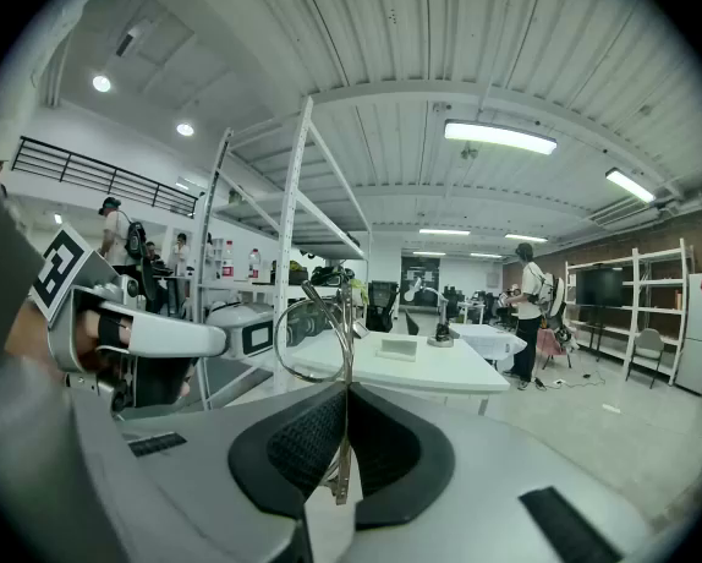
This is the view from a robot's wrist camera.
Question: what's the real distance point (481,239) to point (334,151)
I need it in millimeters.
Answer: roughly 4299 millimeters

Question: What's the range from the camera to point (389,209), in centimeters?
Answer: roughly 407 centimeters

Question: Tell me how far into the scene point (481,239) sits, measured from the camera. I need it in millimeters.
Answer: roughly 4316 millimeters

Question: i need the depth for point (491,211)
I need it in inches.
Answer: roughly 129 inches

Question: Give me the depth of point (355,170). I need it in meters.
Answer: roughly 2.73 meters

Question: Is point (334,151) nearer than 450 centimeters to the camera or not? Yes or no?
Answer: yes

